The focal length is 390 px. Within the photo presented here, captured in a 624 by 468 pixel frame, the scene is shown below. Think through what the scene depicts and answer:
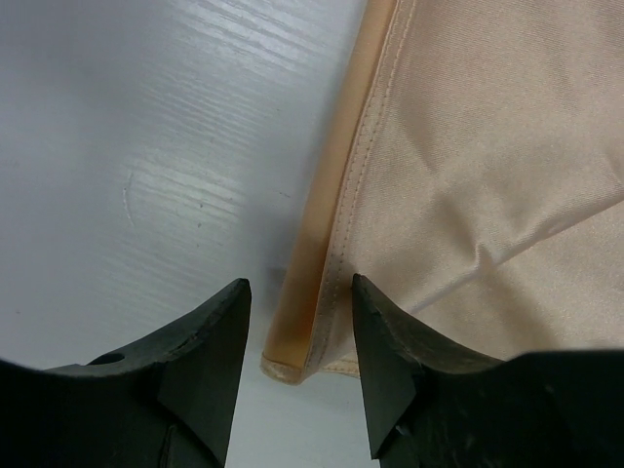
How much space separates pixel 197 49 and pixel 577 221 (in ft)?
0.56

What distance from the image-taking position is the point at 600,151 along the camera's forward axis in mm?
154

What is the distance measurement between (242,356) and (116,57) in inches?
4.62

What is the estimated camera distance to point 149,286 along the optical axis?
0.17 meters

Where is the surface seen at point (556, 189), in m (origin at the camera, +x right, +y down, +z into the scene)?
(0.100, -0.020, 0.158)

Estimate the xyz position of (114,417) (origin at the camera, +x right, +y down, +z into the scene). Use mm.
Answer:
(-27, 25, 52)

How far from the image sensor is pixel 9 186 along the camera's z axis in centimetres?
15.4

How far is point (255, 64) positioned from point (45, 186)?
99mm

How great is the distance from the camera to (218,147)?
5.96 inches

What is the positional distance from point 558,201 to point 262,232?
0.12 metres

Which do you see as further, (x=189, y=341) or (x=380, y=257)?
(x=380, y=257)

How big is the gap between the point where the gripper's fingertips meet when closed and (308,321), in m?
0.03

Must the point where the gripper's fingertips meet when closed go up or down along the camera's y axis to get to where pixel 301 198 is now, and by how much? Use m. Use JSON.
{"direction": "up", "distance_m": 0.035}

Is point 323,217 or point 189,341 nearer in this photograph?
point 189,341

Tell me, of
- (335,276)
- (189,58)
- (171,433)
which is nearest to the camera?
(171,433)

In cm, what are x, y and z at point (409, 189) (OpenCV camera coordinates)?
(3.8, -1.9, 15.5)

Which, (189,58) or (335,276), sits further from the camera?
(335,276)

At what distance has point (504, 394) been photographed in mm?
39

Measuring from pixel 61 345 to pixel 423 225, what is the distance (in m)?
0.17

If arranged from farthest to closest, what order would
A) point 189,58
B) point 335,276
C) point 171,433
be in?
point 335,276 → point 189,58 → point 171,433

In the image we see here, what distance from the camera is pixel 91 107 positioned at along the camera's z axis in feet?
0.48

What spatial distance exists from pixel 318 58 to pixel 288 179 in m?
0.05

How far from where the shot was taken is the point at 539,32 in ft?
0.45

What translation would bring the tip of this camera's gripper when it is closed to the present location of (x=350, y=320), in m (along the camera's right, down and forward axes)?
(0.021, 0.018, 0.021)

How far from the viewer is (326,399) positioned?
19.4cm

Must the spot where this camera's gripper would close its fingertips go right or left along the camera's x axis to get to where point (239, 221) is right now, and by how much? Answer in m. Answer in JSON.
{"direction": "left", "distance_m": 0.026}

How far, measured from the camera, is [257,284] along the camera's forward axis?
172 millimetres
